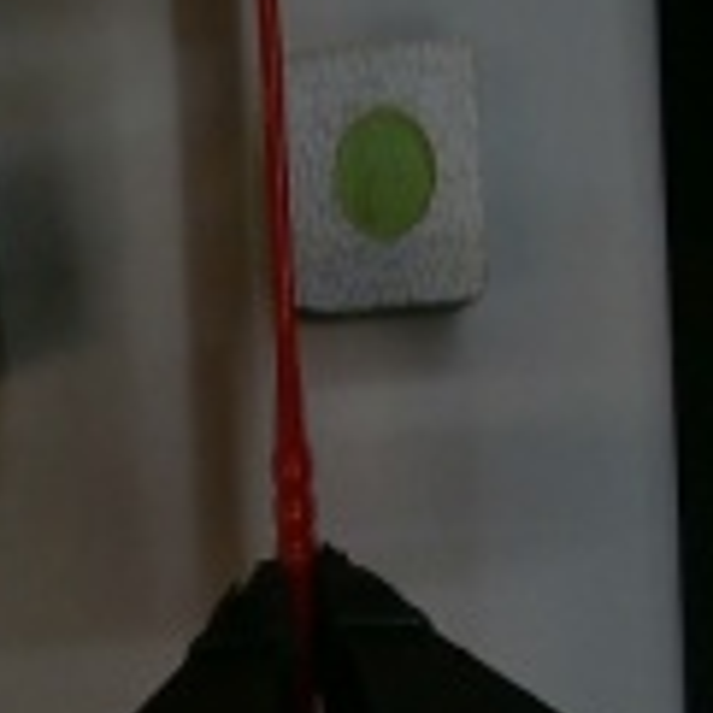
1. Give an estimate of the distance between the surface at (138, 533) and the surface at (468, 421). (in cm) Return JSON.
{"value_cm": 8}
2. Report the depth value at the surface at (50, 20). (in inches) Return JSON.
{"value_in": 8}
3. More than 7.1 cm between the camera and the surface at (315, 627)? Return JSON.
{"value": true}
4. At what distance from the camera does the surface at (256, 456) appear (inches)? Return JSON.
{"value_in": 8}
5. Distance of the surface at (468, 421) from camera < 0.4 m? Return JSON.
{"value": true}
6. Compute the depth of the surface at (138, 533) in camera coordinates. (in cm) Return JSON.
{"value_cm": 21}
